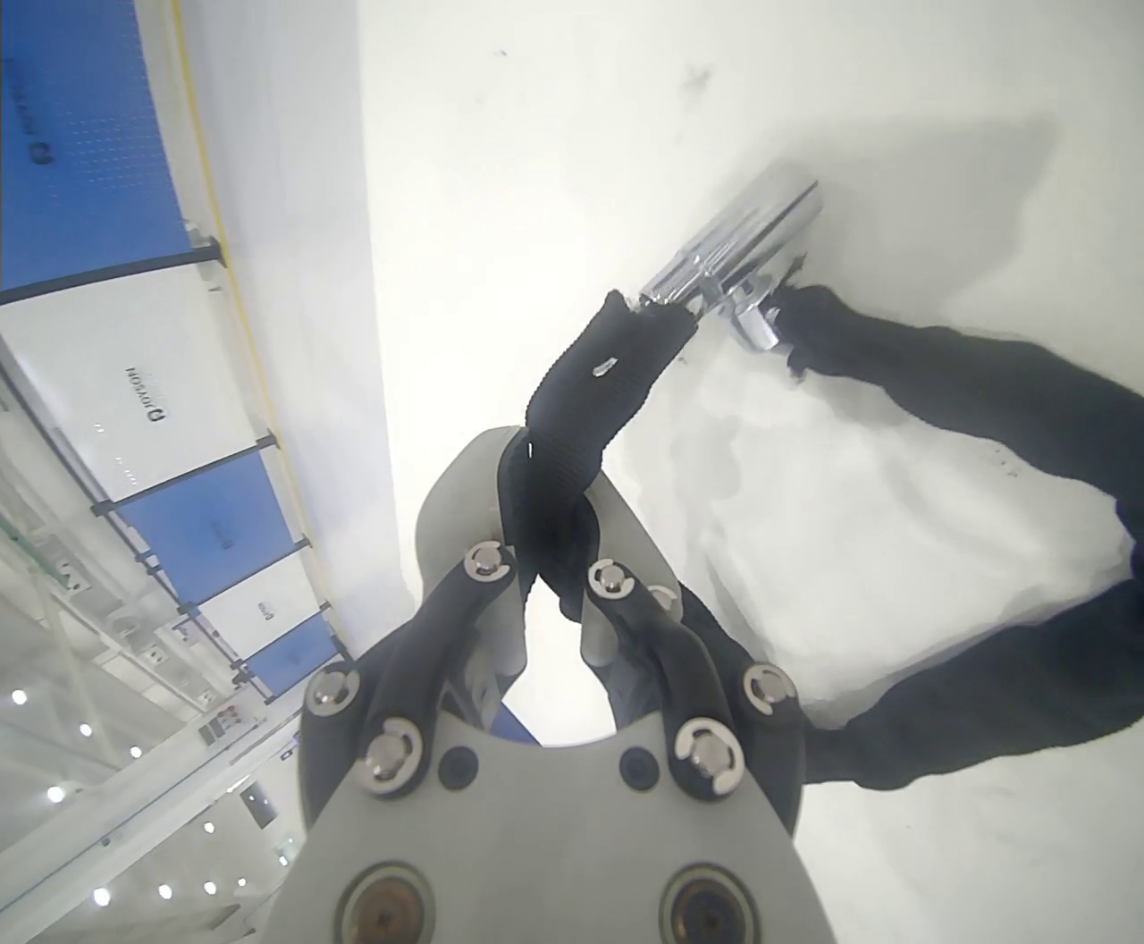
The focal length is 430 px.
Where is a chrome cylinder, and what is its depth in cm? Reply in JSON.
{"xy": [744, 254], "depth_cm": 11.1}
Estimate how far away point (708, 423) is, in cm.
16.9
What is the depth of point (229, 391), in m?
2.967
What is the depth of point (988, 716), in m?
0.131
